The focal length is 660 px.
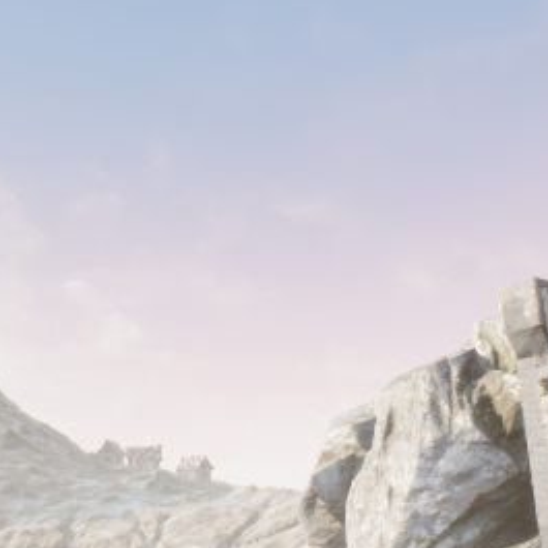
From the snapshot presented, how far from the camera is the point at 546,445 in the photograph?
86.0 feet

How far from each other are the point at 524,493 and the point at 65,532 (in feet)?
179

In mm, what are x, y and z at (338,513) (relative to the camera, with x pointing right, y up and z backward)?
(3585, -14258, -38154)

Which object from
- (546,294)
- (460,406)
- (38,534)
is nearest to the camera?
(546,294)

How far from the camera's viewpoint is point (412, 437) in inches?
1261

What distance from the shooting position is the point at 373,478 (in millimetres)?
33998

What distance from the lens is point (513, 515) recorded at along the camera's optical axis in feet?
94.4

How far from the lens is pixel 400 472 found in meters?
31.7

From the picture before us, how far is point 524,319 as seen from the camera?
90.3ft

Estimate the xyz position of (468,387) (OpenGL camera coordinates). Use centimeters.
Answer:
(881, -561, -3212)

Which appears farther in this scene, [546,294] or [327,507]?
[327,507]

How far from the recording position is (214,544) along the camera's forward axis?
6257 centimetres

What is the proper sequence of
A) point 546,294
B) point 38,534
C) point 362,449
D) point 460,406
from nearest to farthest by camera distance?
point 546,294 < point 460,406 < point 362,449 < point 38,534

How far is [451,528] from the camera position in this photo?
29017mm

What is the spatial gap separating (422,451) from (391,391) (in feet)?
23.5

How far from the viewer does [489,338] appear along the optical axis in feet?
112

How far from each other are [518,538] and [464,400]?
20.6ft

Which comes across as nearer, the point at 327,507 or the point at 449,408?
the point at 449,408

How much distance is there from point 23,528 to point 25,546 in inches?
191

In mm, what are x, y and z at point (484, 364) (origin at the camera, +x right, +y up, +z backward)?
(9842, -4695, -33327)

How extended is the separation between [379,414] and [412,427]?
610 cm

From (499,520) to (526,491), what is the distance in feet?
5.43

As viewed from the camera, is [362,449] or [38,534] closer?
[362,449]
